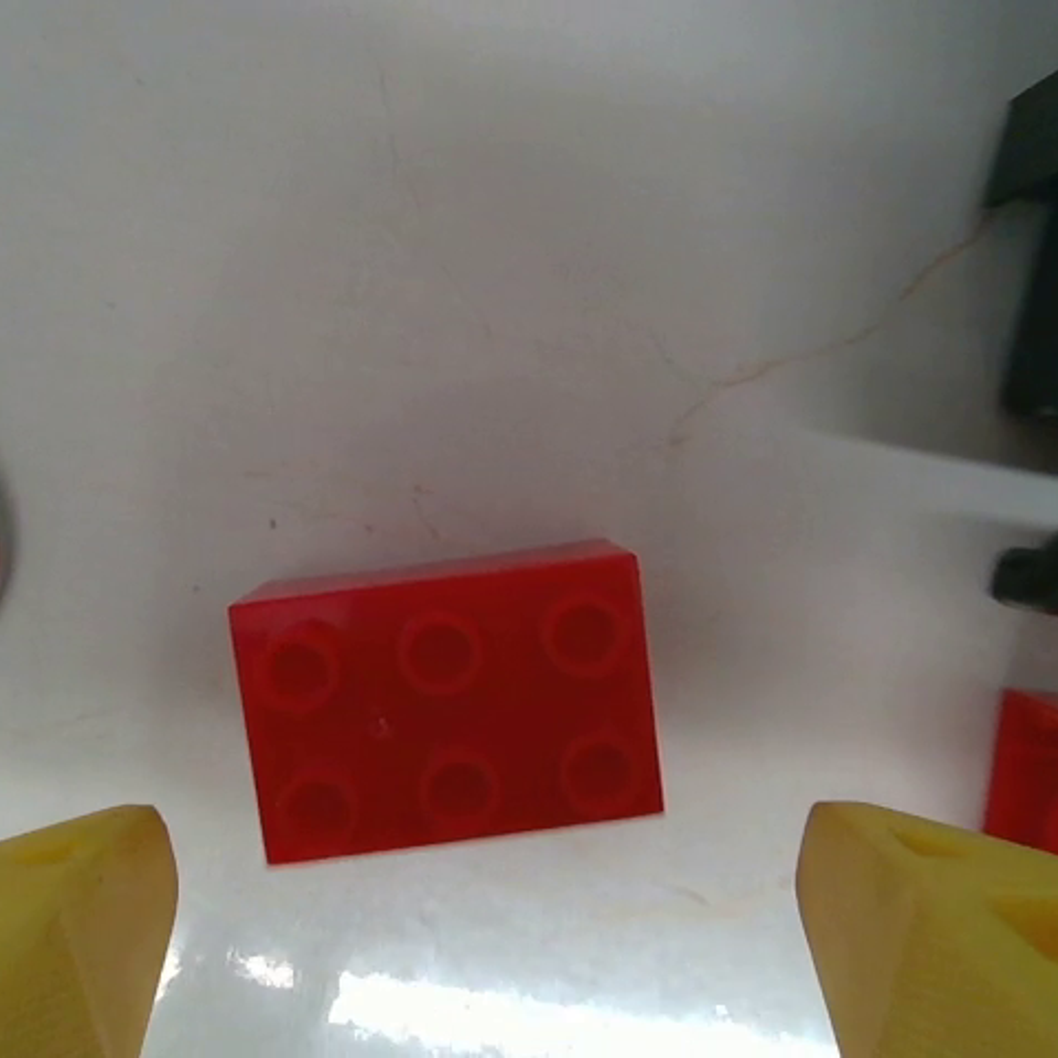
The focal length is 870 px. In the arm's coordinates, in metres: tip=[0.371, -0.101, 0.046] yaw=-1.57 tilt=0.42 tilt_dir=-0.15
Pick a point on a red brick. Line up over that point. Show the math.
Red brick: pixel (448, 699)
Where the gripper would land: (481, 828)
Gap right in the image ≈ -0.004 m
Gap up in the image ≈ 0.015 m
Image right, in the arm's axes = (cos(yaw), sin(yaw)) = (cos(-1.57), sin(-1.57)) = (0.001, -1.000)
Image up, in the arm's axes = (-sin(yaw), cos(yaw)) = (1.000, 0.001)
Move = gap right × image right + gap up × image up = -0.004 × (0.001, -1.000) + 0.015 × (1.000, 0.001) = (0.015, 0.004) m
Goal = tip + move = (0.371, -0.101) + (0.015, 0.004) = (0.386, -0.097) m
Length of the move = √(0.015² + 0.004²) = 0.016 m
Lined up to begin with (within 0.02 m)? 0.016 < 0.02, so yes
